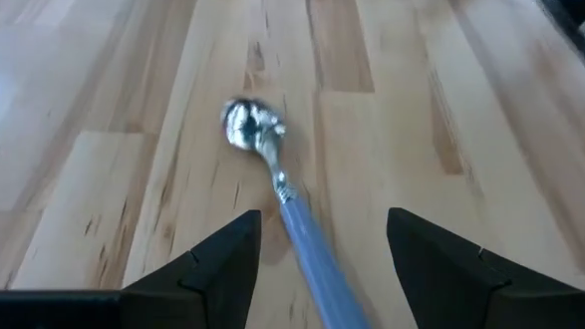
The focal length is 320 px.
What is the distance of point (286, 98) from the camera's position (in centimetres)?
20.8

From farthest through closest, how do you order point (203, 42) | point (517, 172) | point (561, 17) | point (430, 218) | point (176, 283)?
point (561, 17)
point (203, 42)
point (517, 172)
point (430, 218)
point (176, 283)

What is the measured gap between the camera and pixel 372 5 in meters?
0.275

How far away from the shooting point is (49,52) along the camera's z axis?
0.214m

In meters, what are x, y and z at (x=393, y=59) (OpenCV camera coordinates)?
(0.075, -0.078, 0.238)

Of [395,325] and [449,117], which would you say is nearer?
[395,325]

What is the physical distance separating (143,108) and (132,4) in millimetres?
109

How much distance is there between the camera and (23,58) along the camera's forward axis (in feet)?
0.687

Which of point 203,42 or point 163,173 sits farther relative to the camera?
point 203,42

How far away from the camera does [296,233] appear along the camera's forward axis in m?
0.154

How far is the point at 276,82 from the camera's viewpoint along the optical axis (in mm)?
215

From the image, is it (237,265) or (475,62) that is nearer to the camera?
(237,265)

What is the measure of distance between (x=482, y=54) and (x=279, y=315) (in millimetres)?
245

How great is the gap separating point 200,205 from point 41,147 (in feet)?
0.310

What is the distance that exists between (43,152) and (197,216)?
0.093 metres

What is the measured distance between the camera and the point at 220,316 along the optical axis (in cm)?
6.5

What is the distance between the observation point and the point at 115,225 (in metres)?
0.154

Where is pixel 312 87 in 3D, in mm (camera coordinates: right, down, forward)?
(13, -51, 215)

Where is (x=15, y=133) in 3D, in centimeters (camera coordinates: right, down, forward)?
(-15.1, -1.7, 17.8)

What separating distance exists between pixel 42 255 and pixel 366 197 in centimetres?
15.5

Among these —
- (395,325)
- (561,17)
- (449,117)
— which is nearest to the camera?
(395,325)

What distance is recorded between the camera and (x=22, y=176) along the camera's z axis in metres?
0.164

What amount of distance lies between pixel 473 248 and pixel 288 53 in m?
0.192
